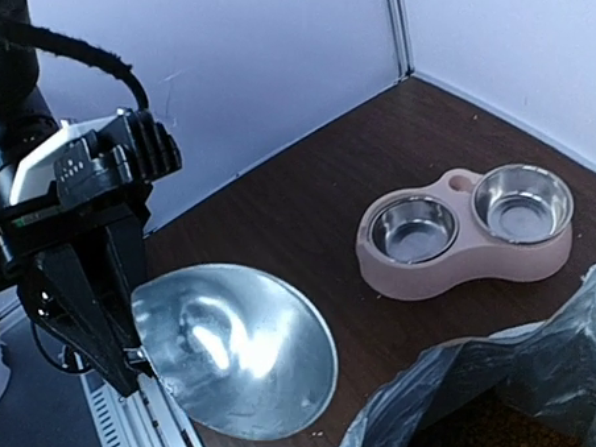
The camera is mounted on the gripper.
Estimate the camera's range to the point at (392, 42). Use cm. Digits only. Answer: 91.0
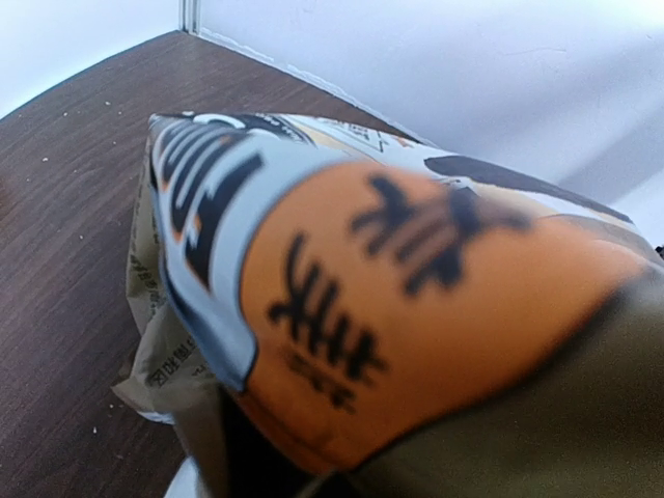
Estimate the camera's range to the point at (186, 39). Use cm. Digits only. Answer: 46.4
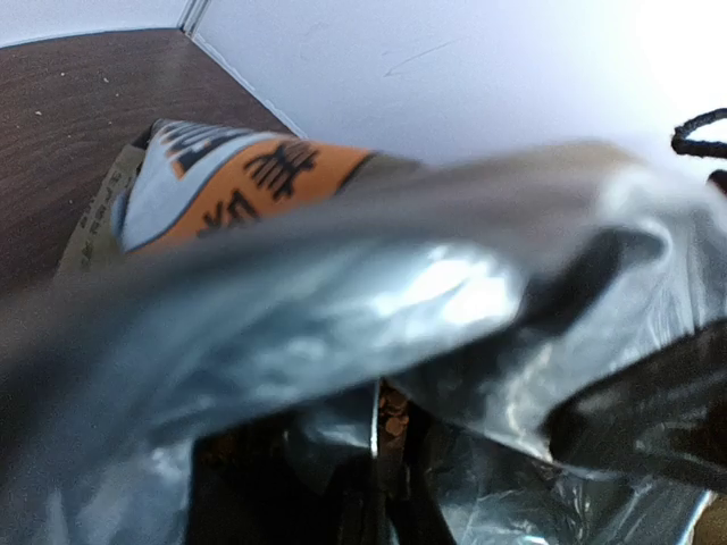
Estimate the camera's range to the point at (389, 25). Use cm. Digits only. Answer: 46.9
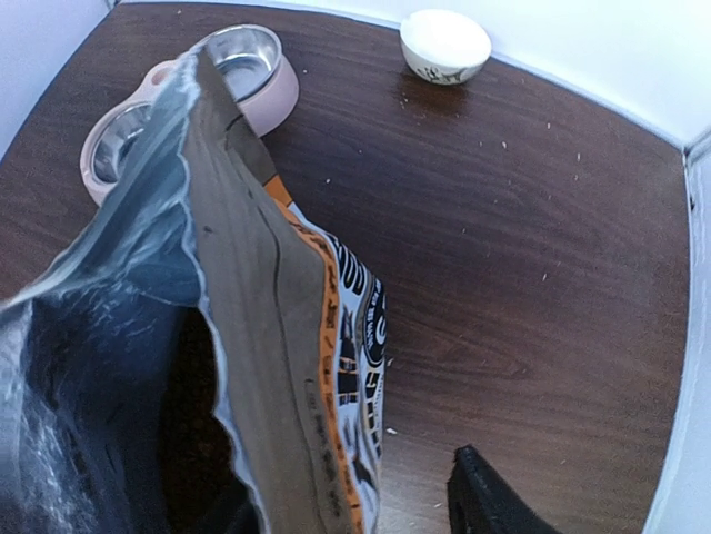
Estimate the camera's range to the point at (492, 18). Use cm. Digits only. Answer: 44.4
